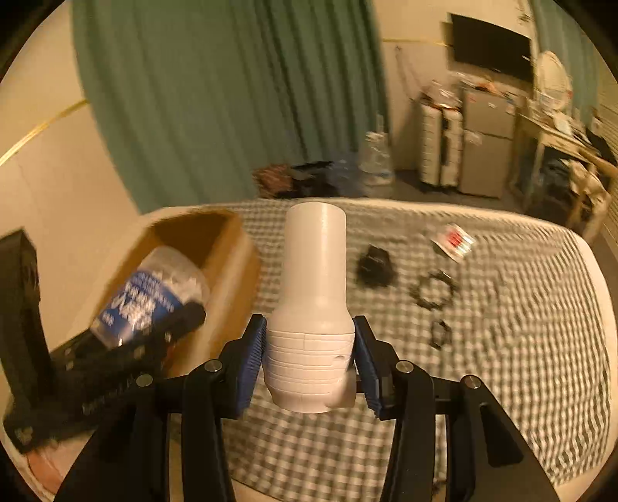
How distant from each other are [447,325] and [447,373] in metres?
0.074

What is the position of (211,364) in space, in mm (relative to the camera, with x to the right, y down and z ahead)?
(-35, 38, 75)

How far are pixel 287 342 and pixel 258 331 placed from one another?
14mm

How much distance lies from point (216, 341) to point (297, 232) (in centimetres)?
22.9

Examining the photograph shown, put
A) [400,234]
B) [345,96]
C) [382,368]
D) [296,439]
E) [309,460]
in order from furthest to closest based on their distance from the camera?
[345,96], [400,234], [296,439], [309,460], [382,368]

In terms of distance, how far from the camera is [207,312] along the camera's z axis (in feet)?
0.859

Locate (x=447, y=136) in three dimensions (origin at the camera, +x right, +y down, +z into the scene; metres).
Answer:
(0.888, -0.782, 1.195)

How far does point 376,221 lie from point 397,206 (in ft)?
0.263

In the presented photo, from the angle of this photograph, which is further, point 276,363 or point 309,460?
point 309,460

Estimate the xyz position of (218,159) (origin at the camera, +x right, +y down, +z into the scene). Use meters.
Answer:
(-0.501, -0.548, 1.166)

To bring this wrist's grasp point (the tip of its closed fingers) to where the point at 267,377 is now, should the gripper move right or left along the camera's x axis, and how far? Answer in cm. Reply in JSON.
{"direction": "left", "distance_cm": 2.0}

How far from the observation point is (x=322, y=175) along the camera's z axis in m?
1.832

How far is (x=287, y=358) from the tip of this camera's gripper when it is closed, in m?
0.037

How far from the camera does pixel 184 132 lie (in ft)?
2.979

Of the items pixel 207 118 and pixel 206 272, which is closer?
pixel 206 272

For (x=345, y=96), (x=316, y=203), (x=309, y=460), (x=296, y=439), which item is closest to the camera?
(x=316, y=203)

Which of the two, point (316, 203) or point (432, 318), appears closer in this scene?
point (316, 203)

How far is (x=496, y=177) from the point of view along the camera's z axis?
1241mm

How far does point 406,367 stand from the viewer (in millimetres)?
75

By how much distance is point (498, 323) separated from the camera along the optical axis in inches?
10.68

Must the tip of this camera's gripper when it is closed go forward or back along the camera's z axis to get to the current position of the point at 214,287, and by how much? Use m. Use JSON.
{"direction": "forward", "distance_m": 0.152}

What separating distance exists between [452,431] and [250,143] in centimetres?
177.8

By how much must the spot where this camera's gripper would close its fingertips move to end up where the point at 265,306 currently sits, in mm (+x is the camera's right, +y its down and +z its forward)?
(-76, 45, 268)

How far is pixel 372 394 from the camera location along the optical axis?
7.2 cm

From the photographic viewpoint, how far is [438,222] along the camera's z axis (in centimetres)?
39.7

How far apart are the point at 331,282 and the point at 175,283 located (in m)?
0.099

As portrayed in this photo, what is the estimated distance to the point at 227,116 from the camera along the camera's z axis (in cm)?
115.4
